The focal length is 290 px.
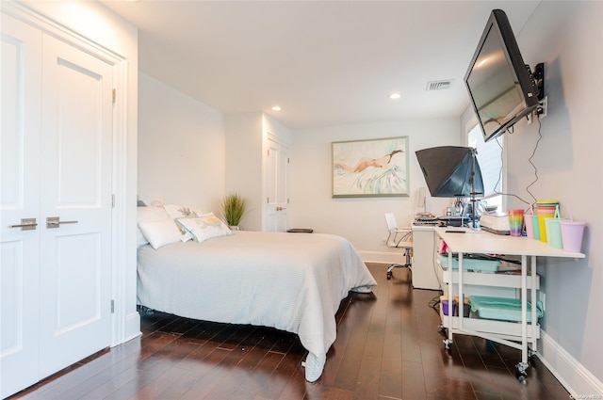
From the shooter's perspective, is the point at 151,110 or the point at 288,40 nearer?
the point at 288,40

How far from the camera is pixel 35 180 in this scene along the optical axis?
171cm

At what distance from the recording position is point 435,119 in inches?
191

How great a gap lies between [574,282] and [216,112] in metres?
4.43

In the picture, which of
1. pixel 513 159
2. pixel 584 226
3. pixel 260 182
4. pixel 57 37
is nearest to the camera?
pixel 584 226

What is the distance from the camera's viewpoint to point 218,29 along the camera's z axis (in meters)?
2.36

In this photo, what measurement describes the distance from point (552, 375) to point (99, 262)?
9.94ft

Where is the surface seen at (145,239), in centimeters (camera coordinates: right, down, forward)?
(-143, 36, 265)

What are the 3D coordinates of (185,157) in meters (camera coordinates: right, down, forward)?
(-1.55, -0.57, 3.86)

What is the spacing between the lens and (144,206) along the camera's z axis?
9.81 ft

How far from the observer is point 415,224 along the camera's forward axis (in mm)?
3783

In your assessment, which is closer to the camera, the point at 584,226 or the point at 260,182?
the point at 584,226

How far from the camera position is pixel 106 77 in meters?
2.14

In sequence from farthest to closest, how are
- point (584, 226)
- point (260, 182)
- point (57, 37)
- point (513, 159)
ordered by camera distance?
point (260, 182) → point (513, 159) → point (57, 37) → point (584, 226)

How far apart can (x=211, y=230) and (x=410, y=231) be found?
2776mm

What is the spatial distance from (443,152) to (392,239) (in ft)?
7.29

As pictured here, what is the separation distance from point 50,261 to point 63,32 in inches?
57.1

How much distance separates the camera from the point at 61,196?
1854 mm

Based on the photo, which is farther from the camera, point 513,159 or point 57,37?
point 513,159

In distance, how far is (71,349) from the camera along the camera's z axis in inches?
74.0

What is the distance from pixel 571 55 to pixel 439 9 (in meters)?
0.89

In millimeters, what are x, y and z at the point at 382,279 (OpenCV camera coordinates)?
(1143, 1110, 4062)

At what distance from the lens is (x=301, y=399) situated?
1540 millimetres
